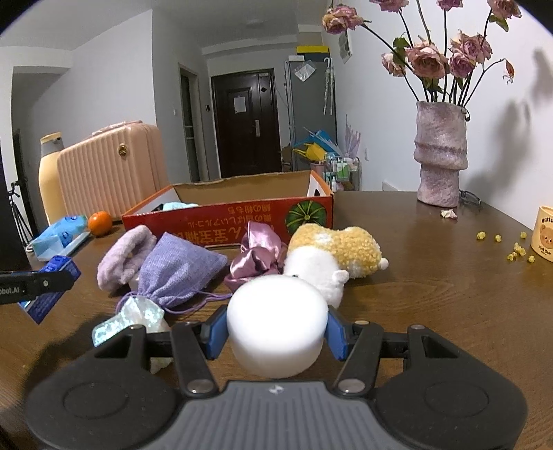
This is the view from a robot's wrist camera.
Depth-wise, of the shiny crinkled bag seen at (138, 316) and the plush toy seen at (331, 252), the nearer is the shiny crinkled bag.
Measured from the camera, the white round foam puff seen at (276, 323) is 11.5 cm away.
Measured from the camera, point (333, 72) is 242.1 cm away.
